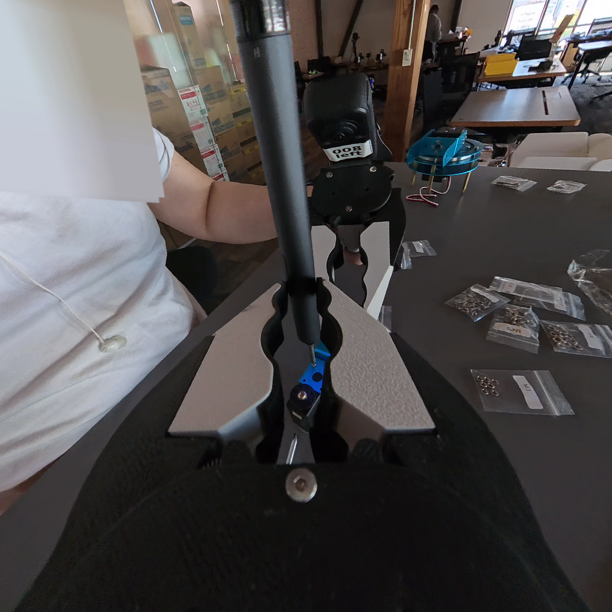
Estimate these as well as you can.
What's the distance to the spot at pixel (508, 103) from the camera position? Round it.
about 214 cm
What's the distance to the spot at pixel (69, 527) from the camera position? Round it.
about 5 cm
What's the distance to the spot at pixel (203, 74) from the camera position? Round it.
about 234 cm
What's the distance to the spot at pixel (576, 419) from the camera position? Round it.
about 20 cm
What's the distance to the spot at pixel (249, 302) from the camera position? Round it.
about 35 cm
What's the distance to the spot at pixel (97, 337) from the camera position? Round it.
about 24 cm
